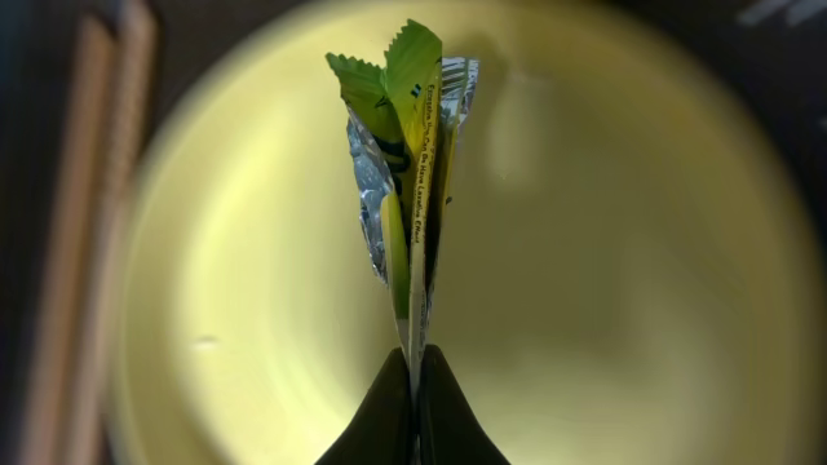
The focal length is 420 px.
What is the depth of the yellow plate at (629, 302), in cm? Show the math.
Actual size ≈ 20.8 cm
Edges: (133, 233), (810, 233)
Apparent size = 810 - 133 = 677 px
Depth = focal length · actual size / apparent size = 420 · 20.8 / 677 = 12.9 cm
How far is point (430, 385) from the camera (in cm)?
7.4
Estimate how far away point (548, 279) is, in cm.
12.9
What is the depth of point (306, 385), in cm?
13.1
